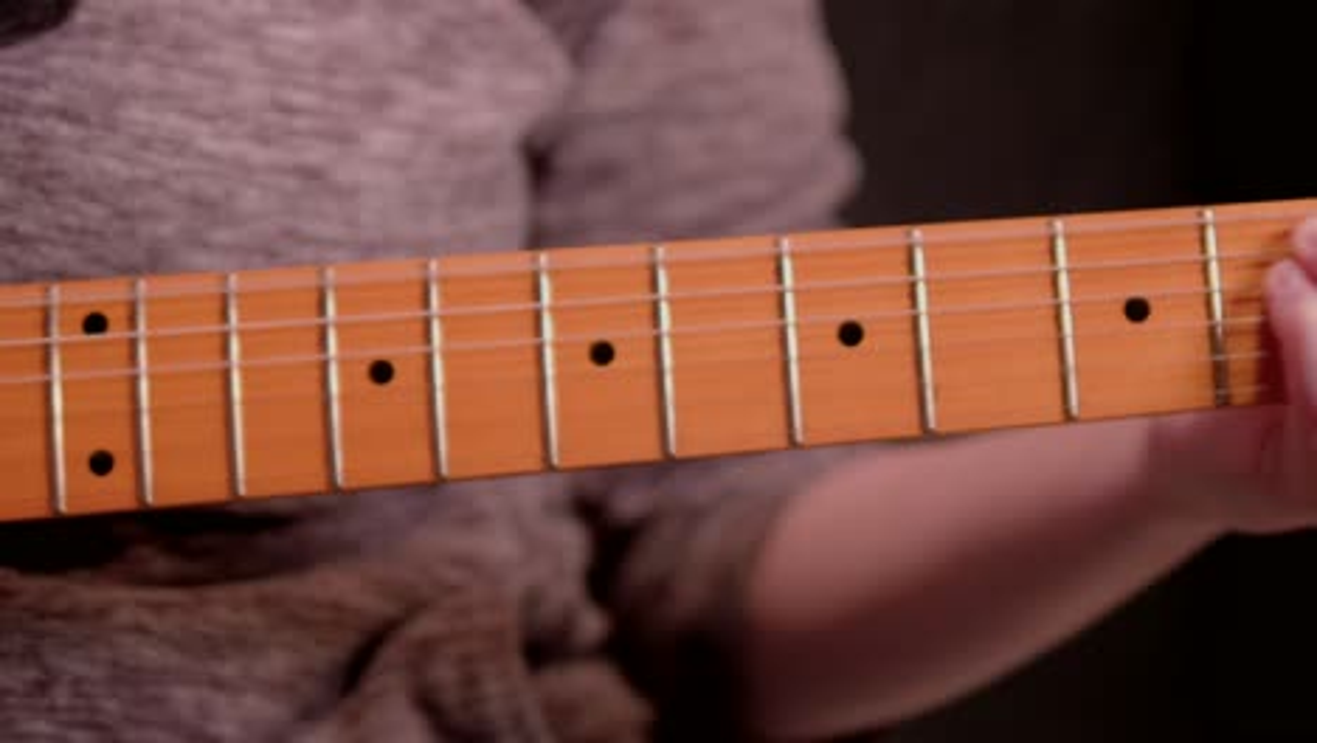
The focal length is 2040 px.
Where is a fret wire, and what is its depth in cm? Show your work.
Position in the image: (57, 403)
Edges: (52, 285), (60, 513)
Span in the image = √((60 − 52)² + (513 − 285)²) = 228 px
Real span ≈ 5.1 cm
Distance = focal length × real span ÷ span in the image = 2040 × 5.1 ÷ 228 = 45.6 cm
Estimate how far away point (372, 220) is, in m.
0.54
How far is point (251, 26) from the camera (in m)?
0.52
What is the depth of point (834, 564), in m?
0.57
